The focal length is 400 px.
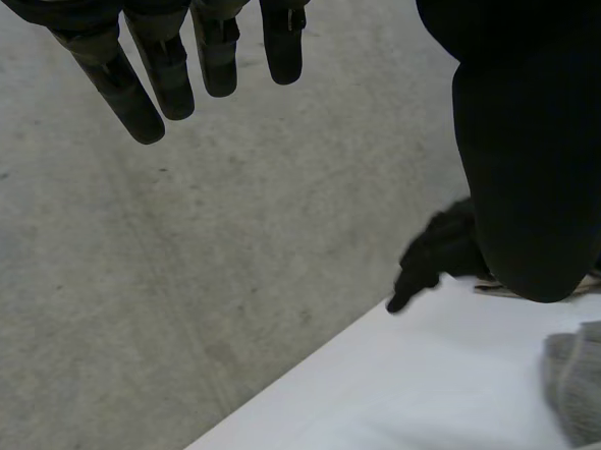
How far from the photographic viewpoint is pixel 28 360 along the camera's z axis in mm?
535

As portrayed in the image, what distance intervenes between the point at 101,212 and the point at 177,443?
38.5 centimetres

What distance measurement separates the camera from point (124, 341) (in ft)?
1.978

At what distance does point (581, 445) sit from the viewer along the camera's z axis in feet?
1.145

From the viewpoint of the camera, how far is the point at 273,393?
68.2 centimetres

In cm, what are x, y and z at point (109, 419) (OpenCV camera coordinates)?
(-28.3, 29.0, 57.8)

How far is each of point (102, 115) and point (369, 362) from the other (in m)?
0.579

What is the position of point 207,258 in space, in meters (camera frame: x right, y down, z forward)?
(-0.161, 0.057, 0.689)

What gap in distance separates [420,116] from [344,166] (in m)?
0.301

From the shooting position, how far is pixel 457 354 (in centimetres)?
56.3

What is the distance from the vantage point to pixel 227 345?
0.690m

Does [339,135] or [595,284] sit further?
[339,135]

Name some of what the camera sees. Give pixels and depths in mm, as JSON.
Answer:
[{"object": "towel", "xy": [581, 380], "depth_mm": 396}]

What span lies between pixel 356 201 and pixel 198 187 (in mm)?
355

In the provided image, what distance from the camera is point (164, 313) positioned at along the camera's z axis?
63.9 cm

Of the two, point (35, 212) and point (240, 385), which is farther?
point (240, 385)

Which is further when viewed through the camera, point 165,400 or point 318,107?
point 318,107

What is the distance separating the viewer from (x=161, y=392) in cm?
62.2
